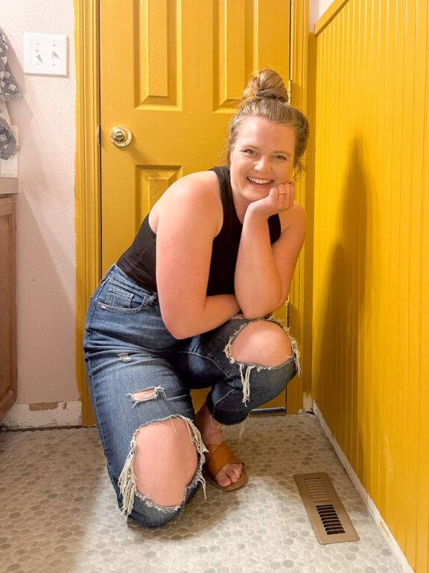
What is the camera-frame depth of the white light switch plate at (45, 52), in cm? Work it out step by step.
Opposite edges: (23, 55), (68, 55)
True span parallel to the image plane ≈ 14.8 cm
Apparent span = 68 - 23 = 45 px
Focal length ≈ 540 px
Distance from the camera = focal length · true span / apparent span = 540 · 14.8 / 45 = 177.6 cm
